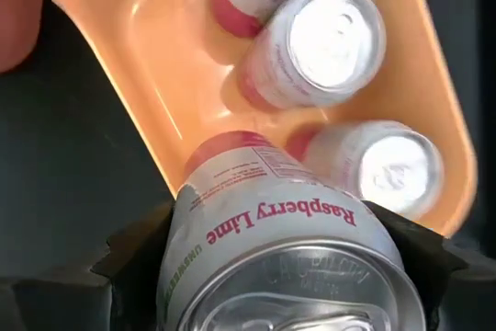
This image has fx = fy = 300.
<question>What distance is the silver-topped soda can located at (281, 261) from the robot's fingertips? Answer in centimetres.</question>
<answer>Approximately 4.9 cm.</answer>
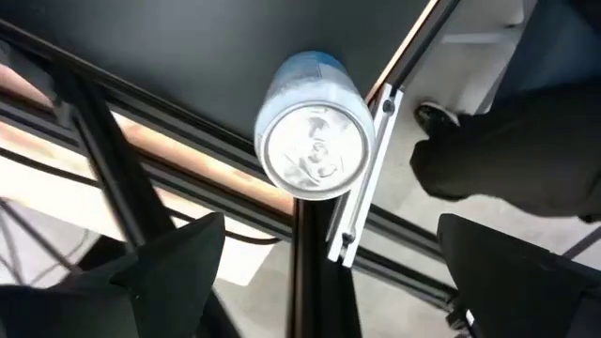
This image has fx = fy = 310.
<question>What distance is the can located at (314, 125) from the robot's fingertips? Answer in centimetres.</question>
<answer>Approximately 4.6 cm.</answer>
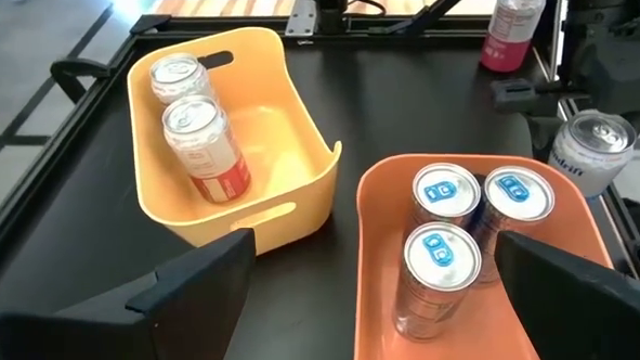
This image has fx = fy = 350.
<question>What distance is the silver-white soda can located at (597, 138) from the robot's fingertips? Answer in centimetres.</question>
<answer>Approximately 33.3 cm.</answer>
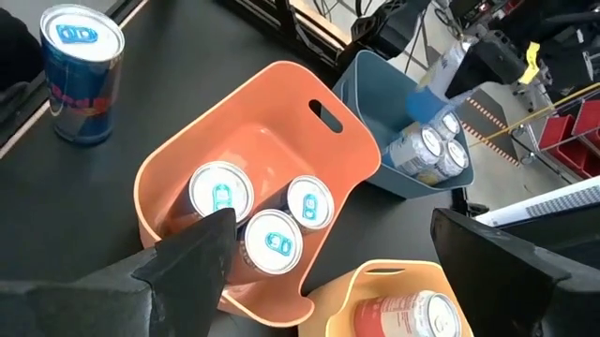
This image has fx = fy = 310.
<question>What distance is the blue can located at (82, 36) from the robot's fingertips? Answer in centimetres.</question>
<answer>Approximately 24.6 cm.</answer>
